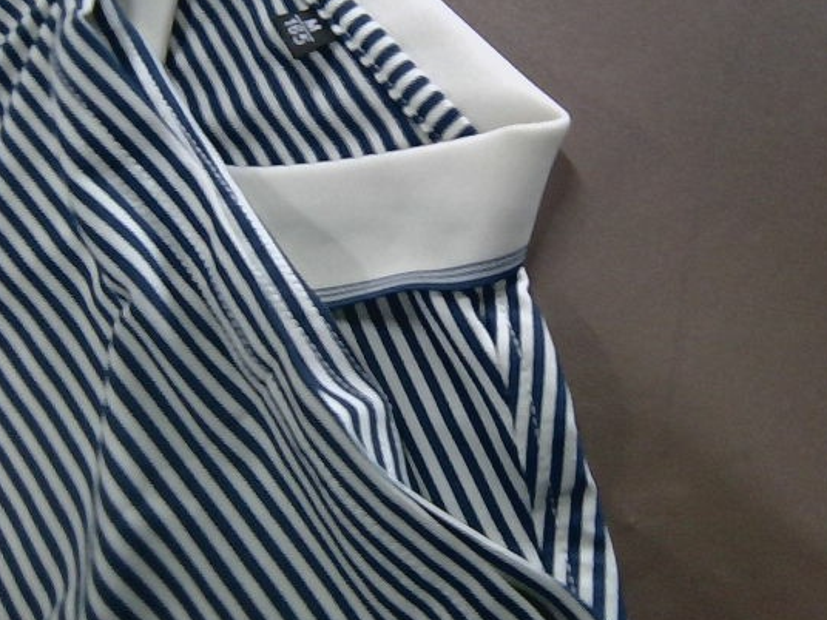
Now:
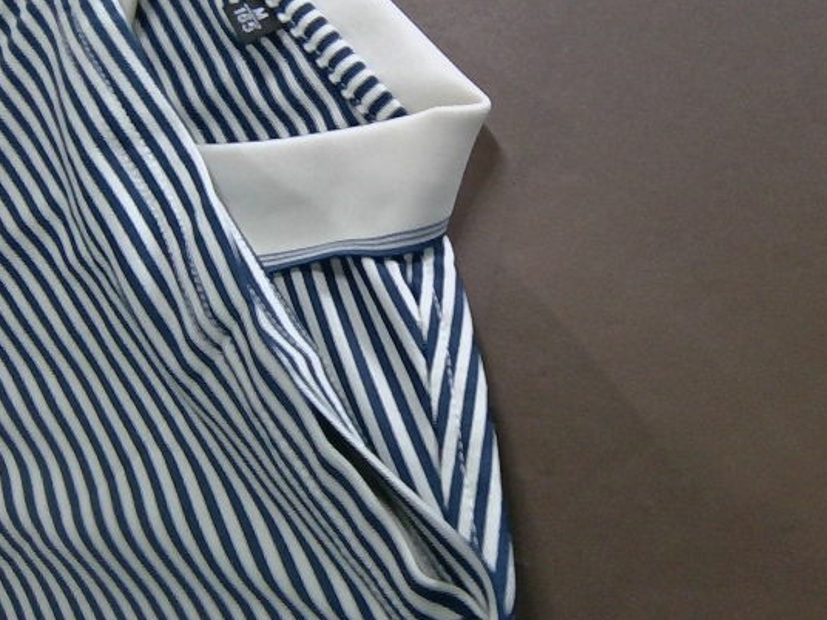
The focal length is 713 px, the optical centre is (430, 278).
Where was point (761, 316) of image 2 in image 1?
out of view
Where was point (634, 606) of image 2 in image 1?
out of view
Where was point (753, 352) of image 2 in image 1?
out of view
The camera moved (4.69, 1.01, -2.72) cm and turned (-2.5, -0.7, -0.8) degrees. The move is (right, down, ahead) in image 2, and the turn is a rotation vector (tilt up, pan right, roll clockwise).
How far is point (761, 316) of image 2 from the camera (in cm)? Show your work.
Same point in image 1: out of view, so can't triangulate
Estimated depth ≈ 19.3 cm
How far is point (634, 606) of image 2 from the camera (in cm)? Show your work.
Same point in image 1: out of view, so can't triangulate
Estimated depth ≈ 18.6 cm
